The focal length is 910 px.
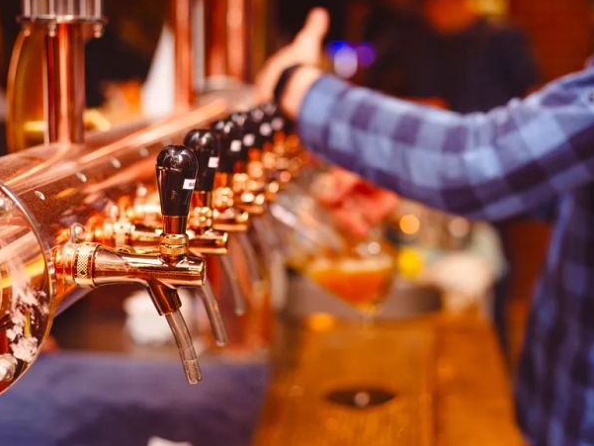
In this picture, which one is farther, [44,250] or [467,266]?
[467,266]

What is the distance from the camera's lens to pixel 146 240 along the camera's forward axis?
1.00 meters

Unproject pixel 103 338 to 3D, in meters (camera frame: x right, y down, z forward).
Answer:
(-0.56, 0.34, 2.64)

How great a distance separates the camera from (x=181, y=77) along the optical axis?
195 centimetres

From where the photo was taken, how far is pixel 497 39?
528 centimetres

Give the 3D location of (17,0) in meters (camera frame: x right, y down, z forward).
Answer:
(-1.08, -0.86, 3.50)

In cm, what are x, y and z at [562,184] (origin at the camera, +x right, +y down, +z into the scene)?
(43, -6, 146)

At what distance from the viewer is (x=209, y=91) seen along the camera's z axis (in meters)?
2.20

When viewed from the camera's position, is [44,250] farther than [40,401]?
No

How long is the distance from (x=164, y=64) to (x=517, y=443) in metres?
1.29

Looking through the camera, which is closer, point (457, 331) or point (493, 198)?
point (493, 198)

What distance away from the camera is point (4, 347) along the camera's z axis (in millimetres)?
780

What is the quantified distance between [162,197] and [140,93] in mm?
2171

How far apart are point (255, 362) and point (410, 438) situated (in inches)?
20.6

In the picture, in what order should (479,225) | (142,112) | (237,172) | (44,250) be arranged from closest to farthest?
(44,250) < (237,172) < (142,112) < (479,225)

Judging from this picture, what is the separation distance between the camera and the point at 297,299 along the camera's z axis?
280 cm

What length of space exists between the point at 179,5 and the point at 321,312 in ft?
3.91

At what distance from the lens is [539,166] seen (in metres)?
1.44

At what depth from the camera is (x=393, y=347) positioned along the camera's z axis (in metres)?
2.46

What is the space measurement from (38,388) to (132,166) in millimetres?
889

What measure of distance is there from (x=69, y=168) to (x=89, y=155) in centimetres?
10

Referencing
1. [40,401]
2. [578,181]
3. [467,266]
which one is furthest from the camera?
[467,266]

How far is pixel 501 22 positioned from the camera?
5480 millimetres
